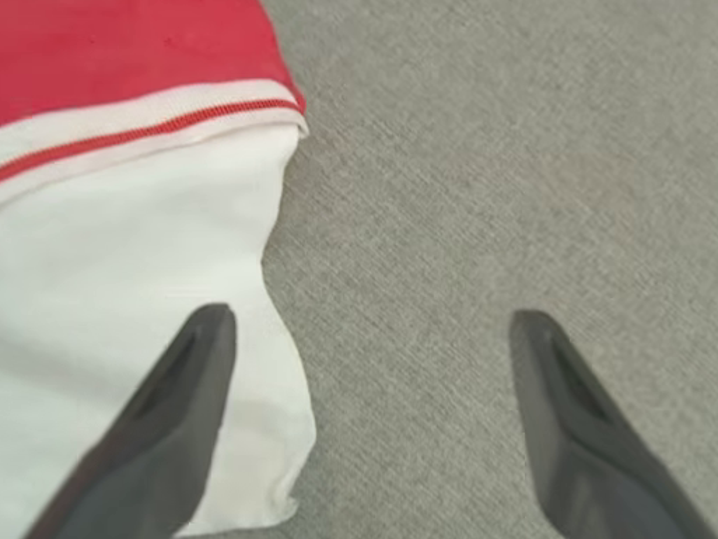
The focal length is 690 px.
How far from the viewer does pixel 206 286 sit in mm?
189

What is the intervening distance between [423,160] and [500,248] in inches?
1.55

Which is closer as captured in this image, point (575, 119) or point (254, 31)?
point (254, 31)

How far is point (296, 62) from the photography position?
9.06 inches

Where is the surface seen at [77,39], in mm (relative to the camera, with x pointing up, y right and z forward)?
(62, -76, 182)

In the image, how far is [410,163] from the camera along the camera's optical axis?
0.231 metres

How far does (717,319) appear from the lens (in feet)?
0.810

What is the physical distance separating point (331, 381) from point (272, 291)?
0.032 meters

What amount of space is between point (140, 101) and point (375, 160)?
8.0 centimetres

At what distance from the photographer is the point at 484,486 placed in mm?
206

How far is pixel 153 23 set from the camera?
0.632 ft

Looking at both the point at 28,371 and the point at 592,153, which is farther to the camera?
the point at 592,153

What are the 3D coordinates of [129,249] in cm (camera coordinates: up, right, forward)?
(0.5, -6.0, 17.7)

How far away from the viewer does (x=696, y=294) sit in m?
0.248

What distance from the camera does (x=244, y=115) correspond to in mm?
185

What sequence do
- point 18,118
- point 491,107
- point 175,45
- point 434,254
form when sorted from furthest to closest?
point 491,107, point 434,254, point 175,45, point 18,118

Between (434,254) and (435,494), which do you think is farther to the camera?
(434,254)

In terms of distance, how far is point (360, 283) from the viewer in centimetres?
21.4

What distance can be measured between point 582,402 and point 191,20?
16.2 cm

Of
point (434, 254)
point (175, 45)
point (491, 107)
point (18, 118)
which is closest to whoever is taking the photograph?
point (18, 118)

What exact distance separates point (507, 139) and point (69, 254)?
15.2 centimetres

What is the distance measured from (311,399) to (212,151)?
7.6cm

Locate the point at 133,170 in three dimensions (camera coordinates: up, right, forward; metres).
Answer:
(0.025, -0.057, 0.171)
